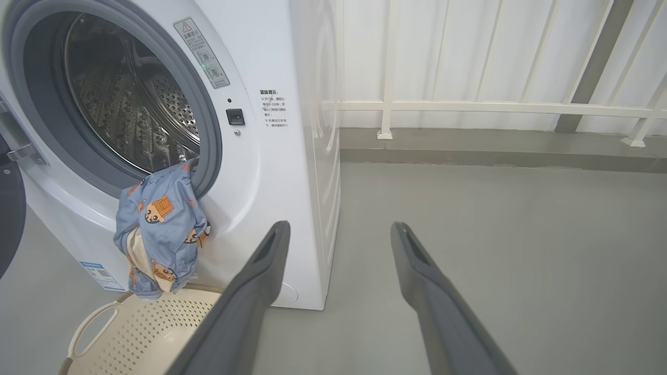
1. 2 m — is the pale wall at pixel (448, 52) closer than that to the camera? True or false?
true
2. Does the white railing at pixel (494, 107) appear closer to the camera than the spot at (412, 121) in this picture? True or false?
true
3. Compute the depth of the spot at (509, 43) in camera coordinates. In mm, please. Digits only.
1031
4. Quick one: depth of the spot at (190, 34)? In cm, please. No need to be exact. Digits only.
30
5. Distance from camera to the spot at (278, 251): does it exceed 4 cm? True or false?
true
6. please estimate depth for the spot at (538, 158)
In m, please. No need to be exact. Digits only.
1.09
